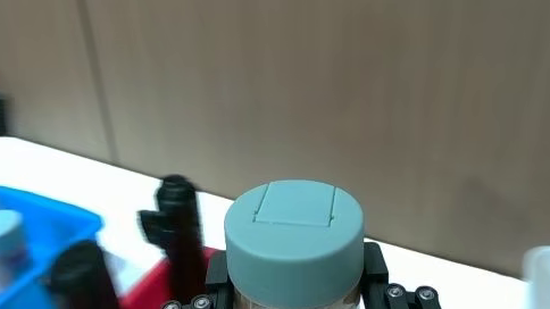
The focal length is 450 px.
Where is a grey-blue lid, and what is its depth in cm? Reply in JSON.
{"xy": [293, 231], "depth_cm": 13.6}
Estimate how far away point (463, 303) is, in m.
0.456
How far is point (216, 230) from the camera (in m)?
0.577
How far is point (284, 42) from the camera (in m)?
0.496
